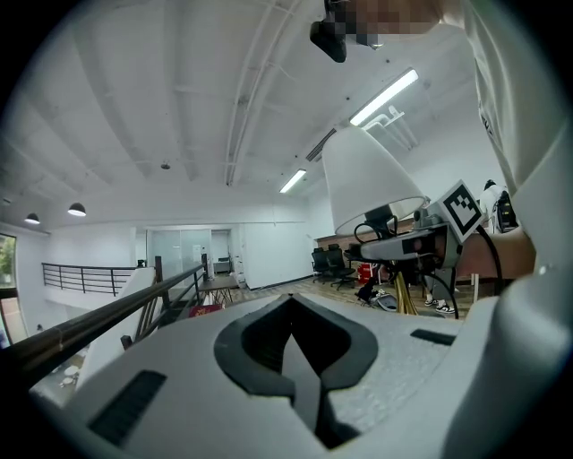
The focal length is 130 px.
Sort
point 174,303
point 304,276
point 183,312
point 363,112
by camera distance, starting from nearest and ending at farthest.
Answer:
point 183,312, point 174,303, point 363,112, point 304,276

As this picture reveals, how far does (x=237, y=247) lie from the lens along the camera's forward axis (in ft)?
17.294

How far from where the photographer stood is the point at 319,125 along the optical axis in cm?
236.0

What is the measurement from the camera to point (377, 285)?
280.2 centimetres

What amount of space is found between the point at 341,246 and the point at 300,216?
196.9cm

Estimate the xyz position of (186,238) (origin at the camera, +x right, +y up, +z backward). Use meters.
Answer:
(-4.187, -0.434, -4.846)

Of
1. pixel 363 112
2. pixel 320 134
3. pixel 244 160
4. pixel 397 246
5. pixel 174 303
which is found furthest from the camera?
pixel 244 160

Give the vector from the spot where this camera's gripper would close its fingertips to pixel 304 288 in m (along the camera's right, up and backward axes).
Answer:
(0.507, -1.732, -3.710)

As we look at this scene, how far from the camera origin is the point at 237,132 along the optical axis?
2.423 metres

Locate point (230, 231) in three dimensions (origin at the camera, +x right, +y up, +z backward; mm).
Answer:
(-2588, -148, -5857)

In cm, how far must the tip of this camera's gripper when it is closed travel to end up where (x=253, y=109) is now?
277.0

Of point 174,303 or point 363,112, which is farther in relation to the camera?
point 363,112

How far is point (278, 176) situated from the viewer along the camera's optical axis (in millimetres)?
4262

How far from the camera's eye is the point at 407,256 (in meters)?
0.138

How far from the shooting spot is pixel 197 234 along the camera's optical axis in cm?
509.1

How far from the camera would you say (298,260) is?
4.899m

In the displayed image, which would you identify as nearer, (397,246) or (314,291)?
(397,246)

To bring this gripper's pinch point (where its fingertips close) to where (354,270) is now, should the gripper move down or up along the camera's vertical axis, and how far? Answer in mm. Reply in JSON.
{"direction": "down", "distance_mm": 1048}

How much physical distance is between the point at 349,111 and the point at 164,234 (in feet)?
22.853

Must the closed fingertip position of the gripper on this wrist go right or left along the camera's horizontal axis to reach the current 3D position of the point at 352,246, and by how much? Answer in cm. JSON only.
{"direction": "right", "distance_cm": 9.5}

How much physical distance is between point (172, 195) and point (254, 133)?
322.4cm

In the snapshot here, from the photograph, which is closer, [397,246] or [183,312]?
[397,246]

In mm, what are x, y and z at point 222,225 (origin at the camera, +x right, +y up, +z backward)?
(-2780, 129, -5441)

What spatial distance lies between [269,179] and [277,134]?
6.096 ft

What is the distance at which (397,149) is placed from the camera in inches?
88.75

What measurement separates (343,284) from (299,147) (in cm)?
384.5
